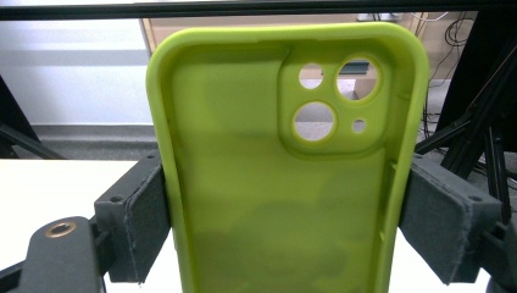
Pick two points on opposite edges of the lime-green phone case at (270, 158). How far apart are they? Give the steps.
Actual size ≈ 7.0 cm
Edge pixels: (162, 158), (411, 158)
Apparent size = 411 - 162 = 249 px
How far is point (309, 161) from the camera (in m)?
0.081
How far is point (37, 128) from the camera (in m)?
1.507
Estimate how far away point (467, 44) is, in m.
0.914
